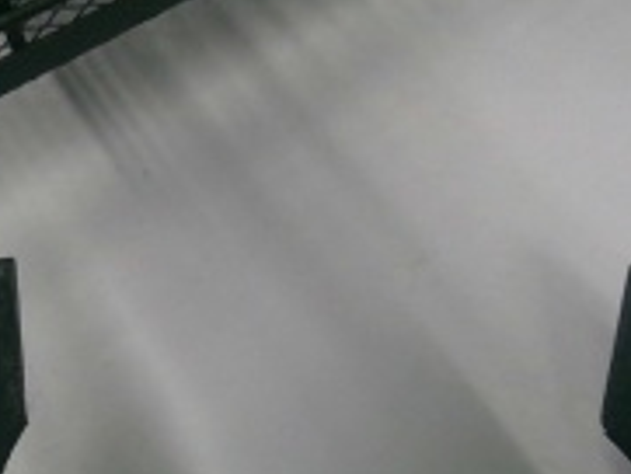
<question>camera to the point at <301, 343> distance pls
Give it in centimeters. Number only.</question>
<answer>13.7</answer>
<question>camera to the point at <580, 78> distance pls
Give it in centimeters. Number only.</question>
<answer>16.7</answer>
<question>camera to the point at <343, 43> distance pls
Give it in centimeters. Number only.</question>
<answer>17.1</answer>
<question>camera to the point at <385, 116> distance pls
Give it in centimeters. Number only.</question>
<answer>16.1</answer>
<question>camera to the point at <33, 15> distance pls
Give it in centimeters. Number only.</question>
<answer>11.5</answer>
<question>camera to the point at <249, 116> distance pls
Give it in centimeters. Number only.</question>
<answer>16.1</answer>
